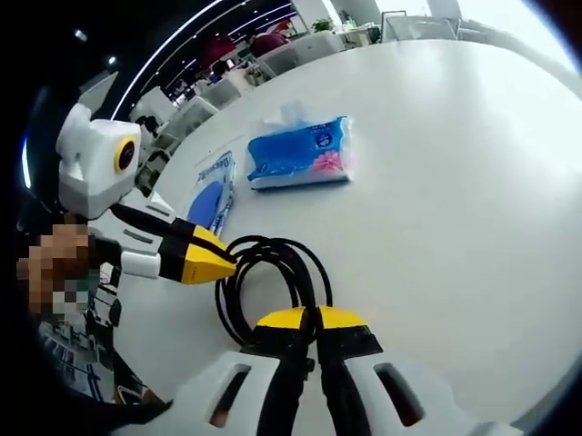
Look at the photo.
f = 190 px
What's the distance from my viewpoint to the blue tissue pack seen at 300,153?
223 millimetres

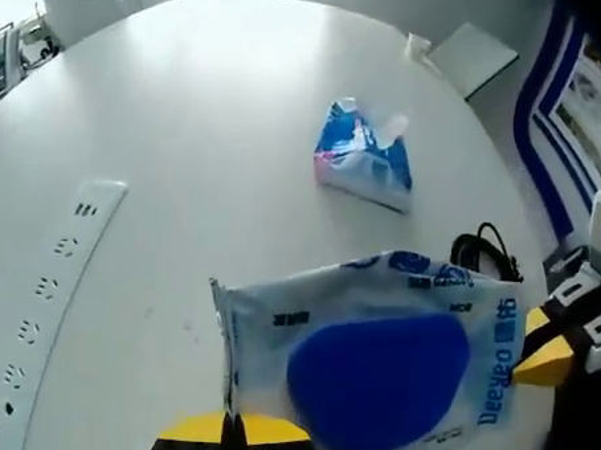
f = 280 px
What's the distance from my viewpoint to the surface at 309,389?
118 millimetres

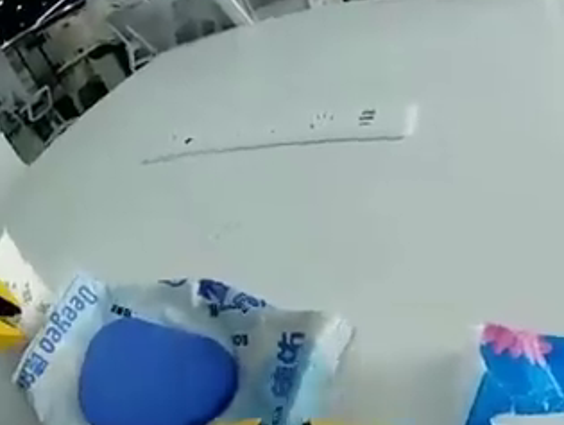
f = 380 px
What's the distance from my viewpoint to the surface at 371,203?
265 millimetres

